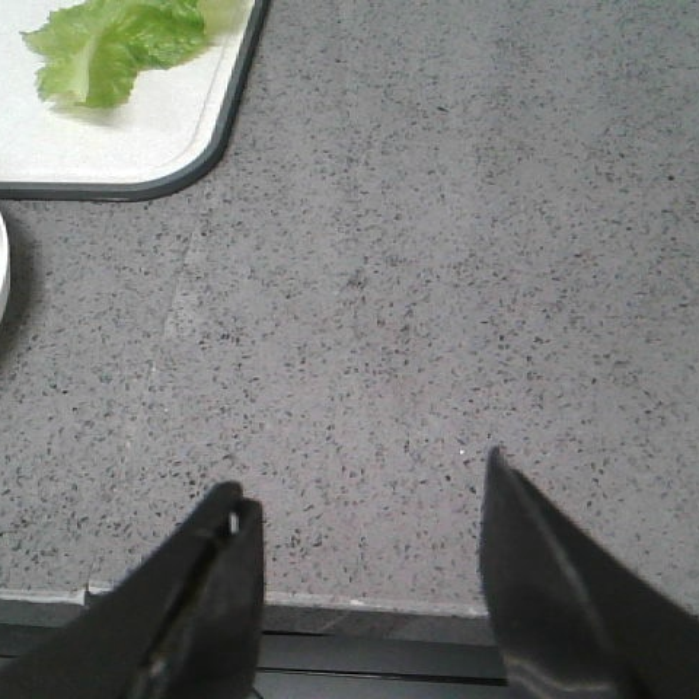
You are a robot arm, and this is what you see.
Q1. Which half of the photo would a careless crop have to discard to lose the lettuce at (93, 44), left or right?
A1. left

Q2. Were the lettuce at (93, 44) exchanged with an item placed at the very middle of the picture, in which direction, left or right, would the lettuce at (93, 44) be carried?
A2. right

